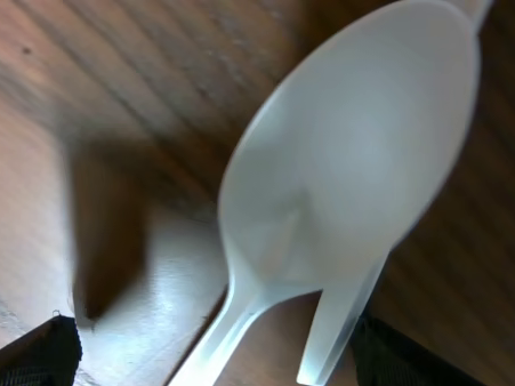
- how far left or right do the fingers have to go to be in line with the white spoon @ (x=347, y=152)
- About 2.9 cm right.
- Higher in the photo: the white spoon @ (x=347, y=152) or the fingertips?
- The white spoon @ (x=347, y=152) is higher in the photo.
